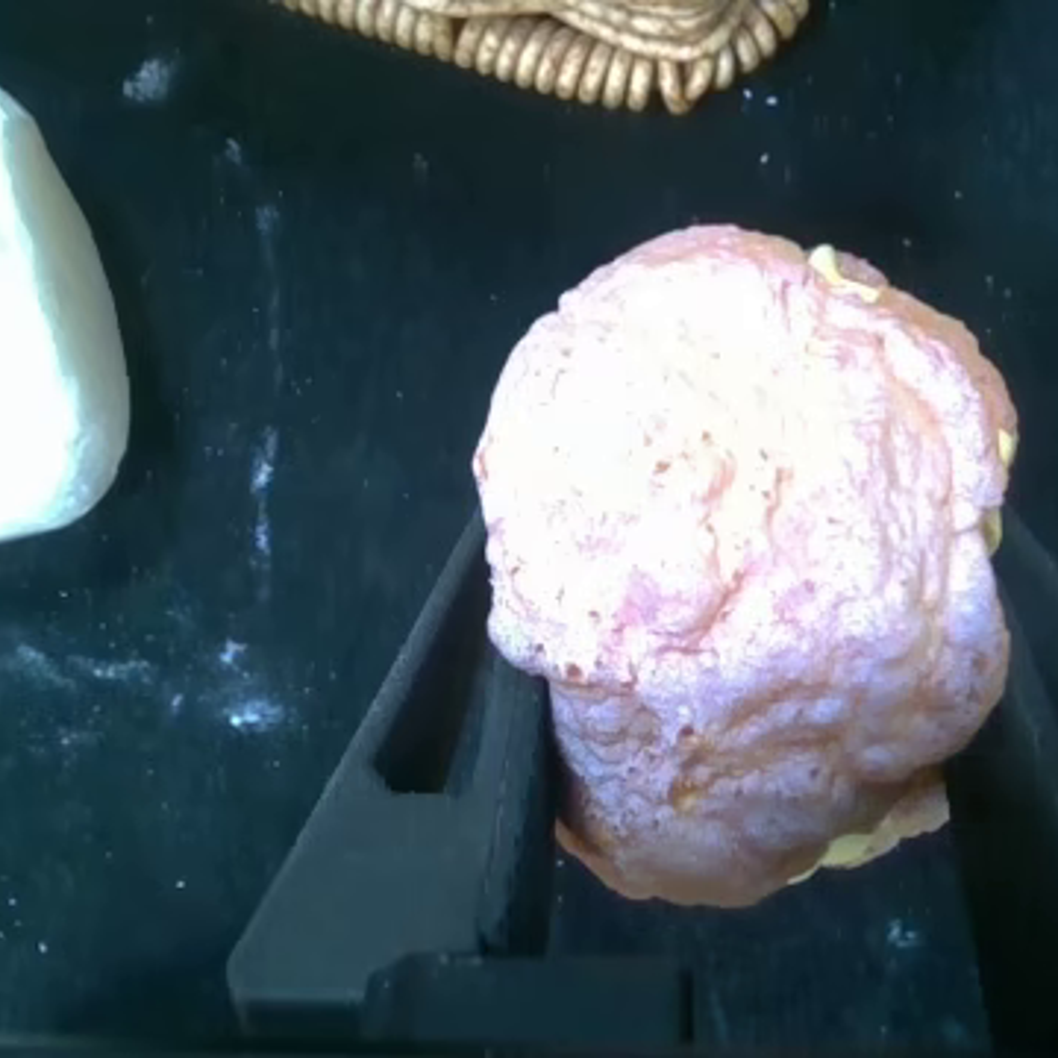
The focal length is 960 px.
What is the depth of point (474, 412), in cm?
13.6
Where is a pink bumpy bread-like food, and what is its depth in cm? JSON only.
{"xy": [742, 459], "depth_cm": 9.3}
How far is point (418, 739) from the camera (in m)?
0.095
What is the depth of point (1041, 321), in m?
0.130
